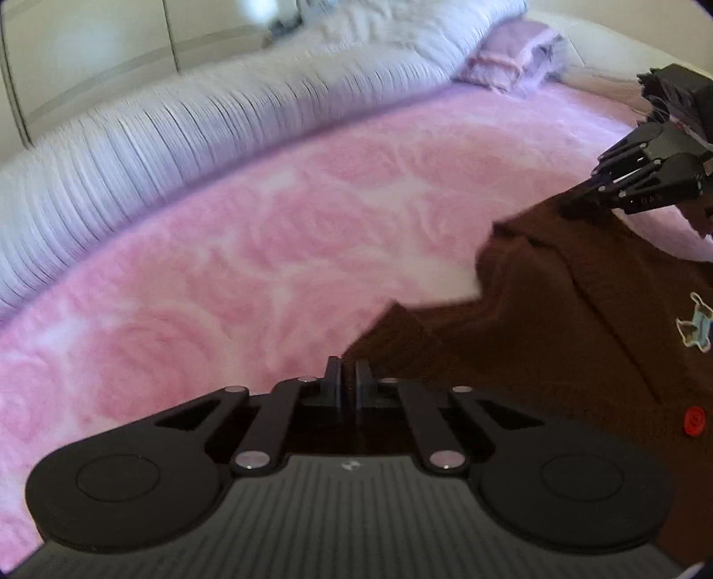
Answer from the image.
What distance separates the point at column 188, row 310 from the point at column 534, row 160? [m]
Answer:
0.390 meters.
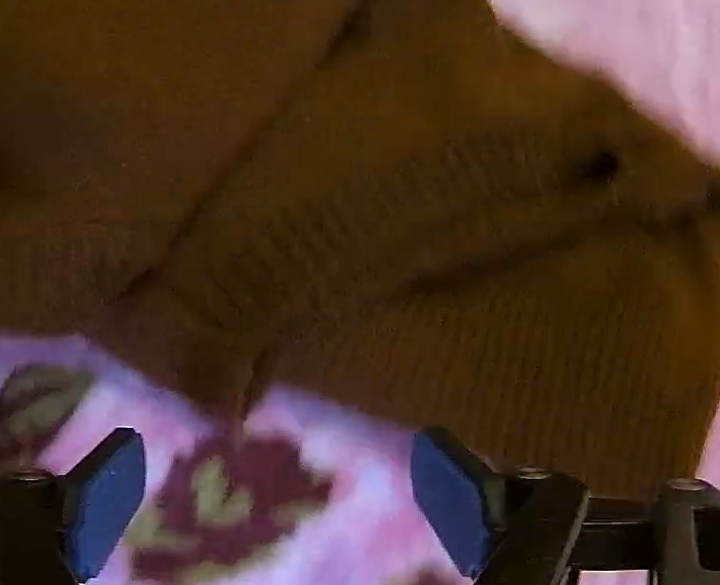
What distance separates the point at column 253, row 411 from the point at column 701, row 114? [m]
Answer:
0.340 meters.
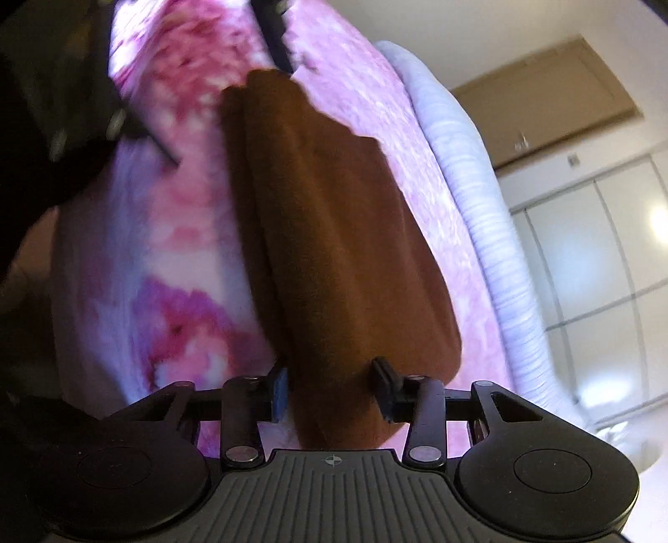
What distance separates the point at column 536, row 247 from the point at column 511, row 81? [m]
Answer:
1.275 meters.
